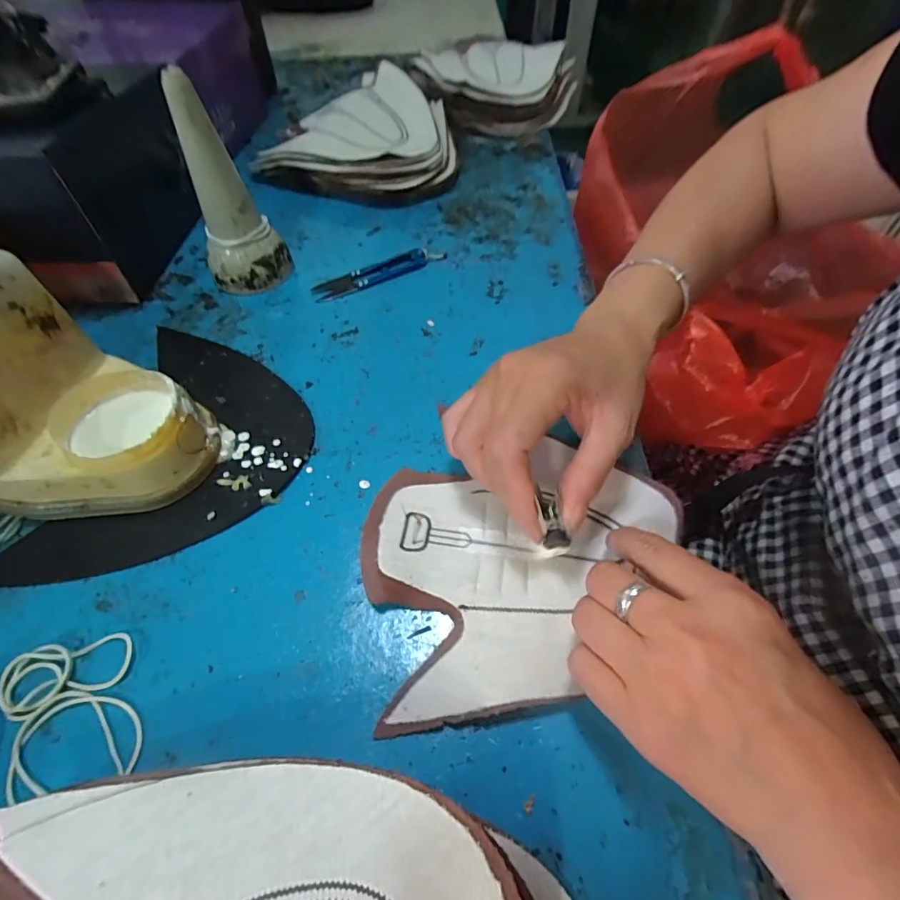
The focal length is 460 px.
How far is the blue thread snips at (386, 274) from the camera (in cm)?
41.0
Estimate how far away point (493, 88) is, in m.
0.57
